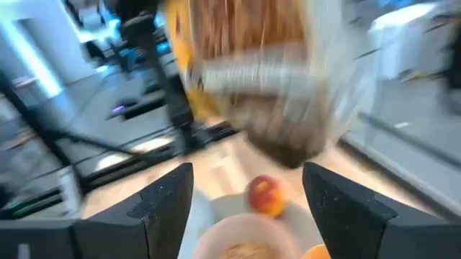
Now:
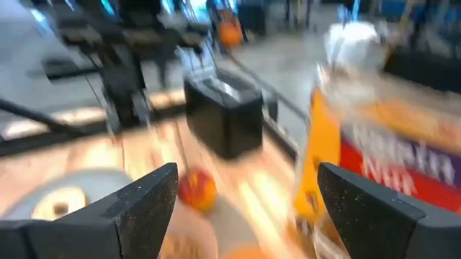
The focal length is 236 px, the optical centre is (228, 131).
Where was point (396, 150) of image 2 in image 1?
out of view
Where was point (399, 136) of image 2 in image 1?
out of view
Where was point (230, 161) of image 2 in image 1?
[295, 170]
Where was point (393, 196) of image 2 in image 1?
on the gripper
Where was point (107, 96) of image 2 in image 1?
[174, 124]
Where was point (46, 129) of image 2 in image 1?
[128, 159]
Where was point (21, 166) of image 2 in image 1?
[115, 192]
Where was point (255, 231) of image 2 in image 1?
hidden
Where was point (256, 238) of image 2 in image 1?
hidden
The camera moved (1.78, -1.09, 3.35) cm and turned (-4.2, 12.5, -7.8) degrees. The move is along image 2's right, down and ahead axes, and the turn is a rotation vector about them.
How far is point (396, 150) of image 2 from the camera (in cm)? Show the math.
In image 1: out of view, so can't triangulate
Depth ≈ 21.6 cm
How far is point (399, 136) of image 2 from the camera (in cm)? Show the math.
In image 1: out of view, so can't triangulate
Depth ≈ 20.9 cm
